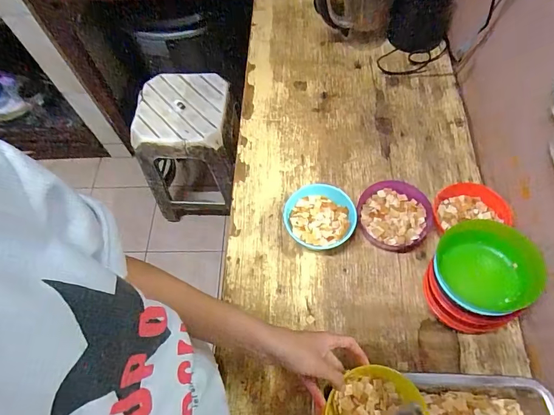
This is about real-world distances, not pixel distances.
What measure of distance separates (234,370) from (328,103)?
0.538m

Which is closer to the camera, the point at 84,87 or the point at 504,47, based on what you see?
the point at 504,47

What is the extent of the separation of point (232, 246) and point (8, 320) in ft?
1.431

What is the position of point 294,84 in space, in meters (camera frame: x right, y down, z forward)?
(0.039, -0.267, 0.810)

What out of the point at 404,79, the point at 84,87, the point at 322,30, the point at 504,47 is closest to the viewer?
the point at 504,47

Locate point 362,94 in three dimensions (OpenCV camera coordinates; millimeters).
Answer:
(181, -239, 790)

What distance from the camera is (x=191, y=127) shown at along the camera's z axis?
1123 mm

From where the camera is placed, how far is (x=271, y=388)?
0.527 metres

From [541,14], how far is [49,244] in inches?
27.80

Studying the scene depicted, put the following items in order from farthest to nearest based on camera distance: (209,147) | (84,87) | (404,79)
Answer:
(84,87), (209,147), (404,79)

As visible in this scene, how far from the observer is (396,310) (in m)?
0.572

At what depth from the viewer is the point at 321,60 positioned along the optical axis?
2.743ft

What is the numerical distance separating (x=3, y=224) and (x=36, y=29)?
1.211 metres

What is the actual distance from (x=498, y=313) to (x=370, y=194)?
0.884ft

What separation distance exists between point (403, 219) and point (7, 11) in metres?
1.250

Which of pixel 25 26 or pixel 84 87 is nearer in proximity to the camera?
pixel 25 26

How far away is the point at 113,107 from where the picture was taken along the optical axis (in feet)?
4.497

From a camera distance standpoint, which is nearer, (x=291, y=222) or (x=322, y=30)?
(x=291, y=222)

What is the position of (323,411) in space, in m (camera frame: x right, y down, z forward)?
(0.052, 0.230, 0.422)

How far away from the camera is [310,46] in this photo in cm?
86.9

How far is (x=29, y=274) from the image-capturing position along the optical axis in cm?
22.1

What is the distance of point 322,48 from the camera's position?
859mm

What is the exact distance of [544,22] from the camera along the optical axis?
56.1 cm
